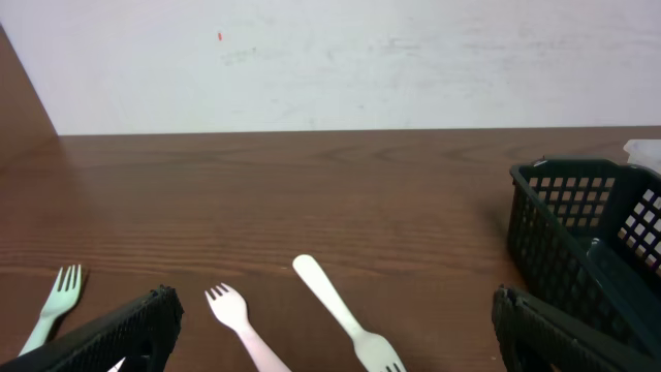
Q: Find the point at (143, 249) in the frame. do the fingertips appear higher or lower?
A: In the frame, the fingertips appear lower than the point at (143, 249).
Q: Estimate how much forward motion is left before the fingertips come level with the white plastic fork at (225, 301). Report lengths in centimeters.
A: 14.9 centimeters ahead.
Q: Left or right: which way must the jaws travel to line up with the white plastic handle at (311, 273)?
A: Left, I think.
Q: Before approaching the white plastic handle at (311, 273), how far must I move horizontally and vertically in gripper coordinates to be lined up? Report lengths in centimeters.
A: Move the gripper 2.1 centimeters left and 14.5 centimeters down.
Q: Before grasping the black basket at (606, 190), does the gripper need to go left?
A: No
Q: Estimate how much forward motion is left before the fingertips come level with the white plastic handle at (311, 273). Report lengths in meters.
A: Around 0.184 meters forward.
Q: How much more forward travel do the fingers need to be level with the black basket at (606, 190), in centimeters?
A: 21.8 centimeters in the pointing direction.
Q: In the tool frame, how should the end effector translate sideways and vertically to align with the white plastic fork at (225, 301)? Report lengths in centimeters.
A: The alignment correction needed for the white plastic fork at (225, 301) in the gripper's frame is 9.4 centimeters left and 14.8 centimeters down.
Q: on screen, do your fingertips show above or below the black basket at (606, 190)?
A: The fingertips appear below the black basket at (606, 190) in the image.
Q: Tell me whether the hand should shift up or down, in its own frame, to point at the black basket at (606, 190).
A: In the tool frame, pointing straight at the black basket at (606, 190) requires the gripper to move down.
